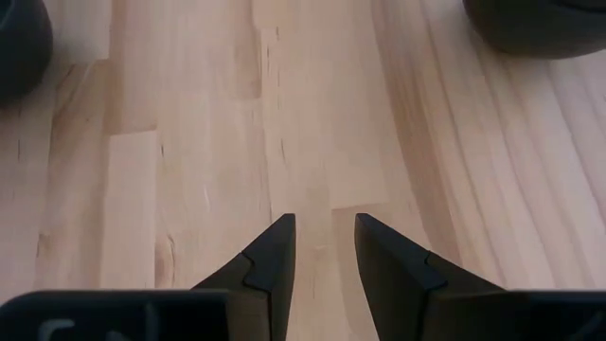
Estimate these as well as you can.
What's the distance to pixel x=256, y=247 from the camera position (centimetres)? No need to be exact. 8 centimetres
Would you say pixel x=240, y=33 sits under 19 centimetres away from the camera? no
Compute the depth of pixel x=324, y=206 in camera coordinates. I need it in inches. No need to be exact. 10 inches
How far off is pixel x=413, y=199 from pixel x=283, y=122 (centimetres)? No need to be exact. 12 centimetres
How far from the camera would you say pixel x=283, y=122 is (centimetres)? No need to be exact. 27 centimetres
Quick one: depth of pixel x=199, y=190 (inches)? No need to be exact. 10 inches
